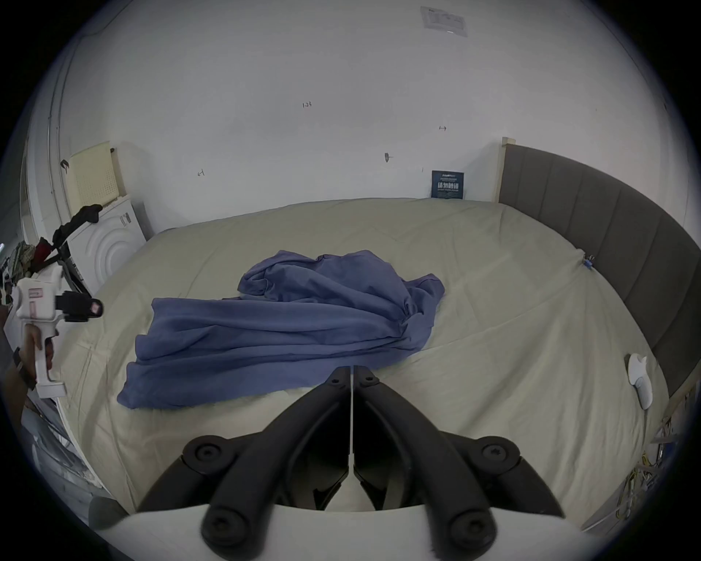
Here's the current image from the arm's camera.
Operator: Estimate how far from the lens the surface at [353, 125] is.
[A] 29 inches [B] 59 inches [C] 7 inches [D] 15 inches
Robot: [A]
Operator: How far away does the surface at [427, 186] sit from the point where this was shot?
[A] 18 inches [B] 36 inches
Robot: [B]
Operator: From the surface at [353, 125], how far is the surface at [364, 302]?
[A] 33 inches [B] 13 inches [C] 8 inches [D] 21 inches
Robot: [A]
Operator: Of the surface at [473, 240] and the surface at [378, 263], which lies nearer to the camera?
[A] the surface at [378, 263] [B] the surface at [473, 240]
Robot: [A]
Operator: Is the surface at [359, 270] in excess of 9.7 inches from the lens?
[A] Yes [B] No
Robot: [A]
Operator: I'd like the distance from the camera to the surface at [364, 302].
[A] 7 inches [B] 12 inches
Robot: [B]
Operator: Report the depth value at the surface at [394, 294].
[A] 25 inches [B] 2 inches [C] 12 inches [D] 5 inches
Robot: [C]
